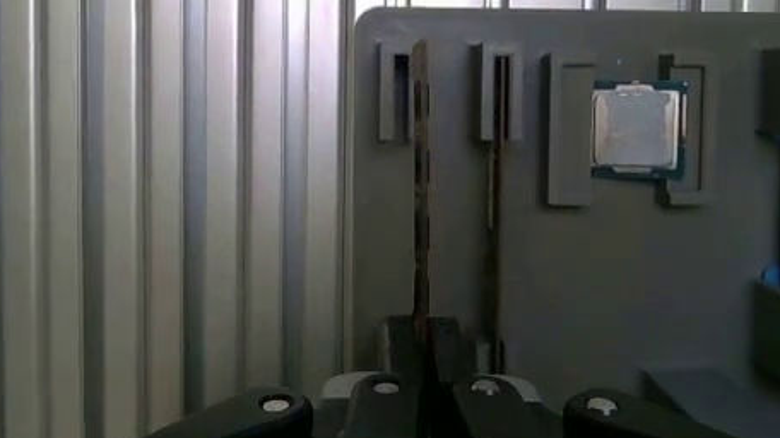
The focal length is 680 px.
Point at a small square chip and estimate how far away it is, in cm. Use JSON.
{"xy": [638, 117], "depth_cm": 25.5}
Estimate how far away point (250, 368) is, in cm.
26.8
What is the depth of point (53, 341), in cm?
26.5
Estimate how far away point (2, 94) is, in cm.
25.9
